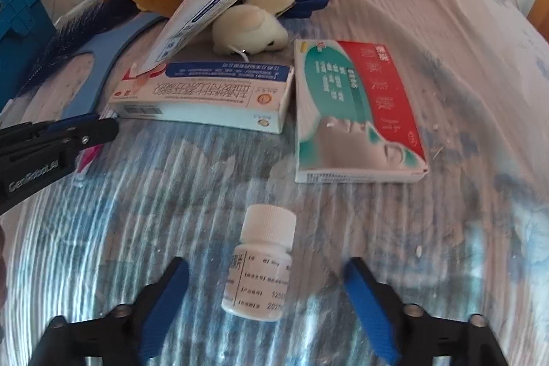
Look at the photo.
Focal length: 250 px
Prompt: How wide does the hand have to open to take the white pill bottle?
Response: 2.5cm.

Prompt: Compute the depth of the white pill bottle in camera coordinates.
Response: 9.7cm.

